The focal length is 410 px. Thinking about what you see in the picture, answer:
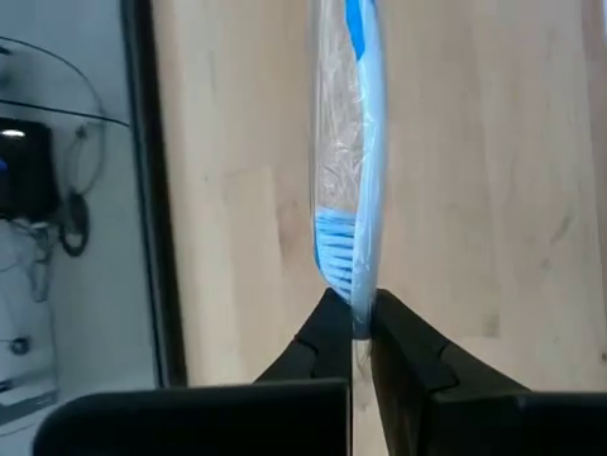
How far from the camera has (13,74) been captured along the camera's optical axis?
7.536ft

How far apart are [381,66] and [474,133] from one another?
0.138 metres

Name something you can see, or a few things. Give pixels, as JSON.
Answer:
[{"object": "clear wrapper", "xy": [349, 127]}]

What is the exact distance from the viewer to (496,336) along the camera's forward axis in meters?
0.209

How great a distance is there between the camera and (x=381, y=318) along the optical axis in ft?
0.283

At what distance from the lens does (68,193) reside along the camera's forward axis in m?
2.055

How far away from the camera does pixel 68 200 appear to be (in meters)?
2.059

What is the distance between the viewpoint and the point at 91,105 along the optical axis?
1.896 meters

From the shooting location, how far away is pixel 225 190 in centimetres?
31.1

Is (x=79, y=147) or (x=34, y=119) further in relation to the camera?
(x=34, y=119)

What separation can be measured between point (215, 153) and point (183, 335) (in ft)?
0.500

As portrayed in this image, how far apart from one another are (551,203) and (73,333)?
2.376 m

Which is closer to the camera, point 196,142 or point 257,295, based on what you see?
point 257,295

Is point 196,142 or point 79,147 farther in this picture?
point 79,147

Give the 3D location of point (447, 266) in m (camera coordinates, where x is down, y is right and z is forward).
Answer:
(0.021, 0.079, 0.222)

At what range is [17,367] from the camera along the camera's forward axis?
247.6cm

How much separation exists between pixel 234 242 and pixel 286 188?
62 millimetres

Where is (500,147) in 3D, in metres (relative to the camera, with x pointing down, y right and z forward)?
(-0.041, 0.100, 0.204)
